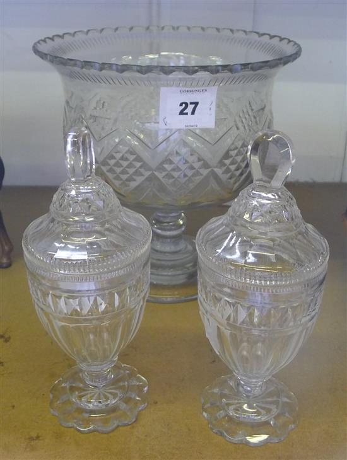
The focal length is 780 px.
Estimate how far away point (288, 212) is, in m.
0.56
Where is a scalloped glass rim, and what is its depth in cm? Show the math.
Position in the image: (166, 69)
Opposite edges: (32, 48), (299, 54)
Apparent size = √((299 - 32)² + (54 - 48)²) = 267 px
Actual size ≈ 22.3 cm
Depth = focal length · actual size / apparent size = 780 · 22.3 / 267 = 65.1 cm
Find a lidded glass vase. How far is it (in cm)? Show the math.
Position in the image: (259, 297)
Opposite edges: (247, 443), (269, 130)
Apparent size = √((269 - 247)² + (443 - 130)²) = 314 px
Actual size ≈ 22.8 cm
Depth = focal length · actual size / apparent size = 780 · 22.8 / 314 = 56.6 cm
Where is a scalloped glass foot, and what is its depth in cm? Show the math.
Position in the image: (98, 399)
Opposite edges: (50, 406), (145, 393)
Apparent size = √((145 - 50)² + (406 - 393)²) = 96 px
Actual size ≈ 7.8 cm
Depth = focal length · actual size / apparent size = 780 · 7.8 / 96 = 63.4 cm
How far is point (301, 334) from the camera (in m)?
0.57
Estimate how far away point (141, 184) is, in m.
0.71
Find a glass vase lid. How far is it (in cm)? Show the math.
Position in the image: (264, 227)
Opposite edges: (260, 289), (270, 130)
Apparent size = √((270 - 260)² + (289 - 130)²) = 159 px
Actual size ≈ 11.5 cm
Depth = focal length · actual size / apparent size = 780 · 11.5 / 159 = 56.4 cm
